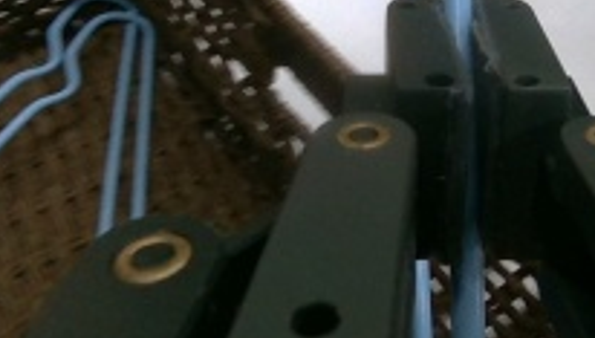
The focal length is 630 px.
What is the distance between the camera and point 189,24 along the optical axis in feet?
1.077

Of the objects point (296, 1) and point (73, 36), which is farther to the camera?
point (296, 1)

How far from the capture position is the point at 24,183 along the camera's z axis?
1.055 feet

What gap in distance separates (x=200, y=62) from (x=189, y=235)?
267mm

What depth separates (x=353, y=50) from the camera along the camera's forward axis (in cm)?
41.0

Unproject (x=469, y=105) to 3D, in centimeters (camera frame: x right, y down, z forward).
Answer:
(2.5, -0.9, 8.9)

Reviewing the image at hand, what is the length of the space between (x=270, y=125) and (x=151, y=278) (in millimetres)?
234

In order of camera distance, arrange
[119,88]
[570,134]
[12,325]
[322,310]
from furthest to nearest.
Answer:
[119,88]
[12,325]
[570,134]
[322,310]

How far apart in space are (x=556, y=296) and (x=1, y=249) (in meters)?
0.271

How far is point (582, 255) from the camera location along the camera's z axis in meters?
0.077

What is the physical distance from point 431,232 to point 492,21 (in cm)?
3.8

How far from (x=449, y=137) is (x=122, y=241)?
0.044m

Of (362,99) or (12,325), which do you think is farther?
(12,325)

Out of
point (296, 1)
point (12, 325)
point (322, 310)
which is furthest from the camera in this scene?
point (296, 1)

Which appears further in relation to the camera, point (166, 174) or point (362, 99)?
point (166, 174)

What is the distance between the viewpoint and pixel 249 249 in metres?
0.075

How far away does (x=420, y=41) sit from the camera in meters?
0.098

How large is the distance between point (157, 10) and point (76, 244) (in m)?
0.131

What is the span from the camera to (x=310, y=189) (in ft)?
0.233

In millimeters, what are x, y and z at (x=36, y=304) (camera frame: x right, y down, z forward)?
(-105, 55, 289)

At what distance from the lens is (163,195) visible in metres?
0.326

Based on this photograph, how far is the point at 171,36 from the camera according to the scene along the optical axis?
35.0 centimetres

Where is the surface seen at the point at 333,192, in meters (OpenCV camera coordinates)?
(0.004, 0.002, 0.070)
